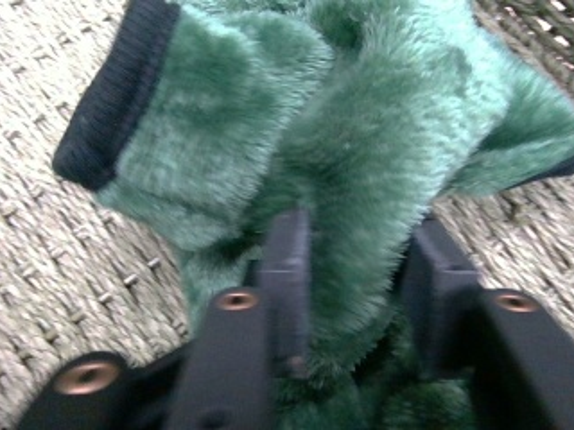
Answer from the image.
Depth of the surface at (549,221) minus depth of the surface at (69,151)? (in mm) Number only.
45
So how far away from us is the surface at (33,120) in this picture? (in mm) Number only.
165
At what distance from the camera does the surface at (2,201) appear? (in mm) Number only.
159
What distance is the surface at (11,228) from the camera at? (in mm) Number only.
156
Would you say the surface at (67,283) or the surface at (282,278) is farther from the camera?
surface at (67,283)
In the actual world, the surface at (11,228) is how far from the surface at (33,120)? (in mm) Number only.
44
